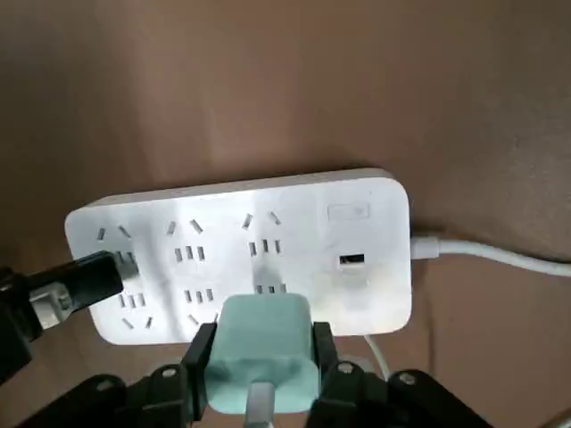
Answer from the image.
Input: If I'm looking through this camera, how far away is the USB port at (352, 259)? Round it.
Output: The depth is 18cm.
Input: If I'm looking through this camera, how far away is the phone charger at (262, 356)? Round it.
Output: The depth is 12cm.
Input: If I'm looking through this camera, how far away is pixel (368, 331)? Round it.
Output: The depth is 19cm.
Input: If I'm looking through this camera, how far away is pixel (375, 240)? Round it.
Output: The depth is 17cm.
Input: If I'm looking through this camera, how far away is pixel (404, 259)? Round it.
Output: The depth is 18cm.
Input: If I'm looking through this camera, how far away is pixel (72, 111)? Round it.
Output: The depth is 20cm.
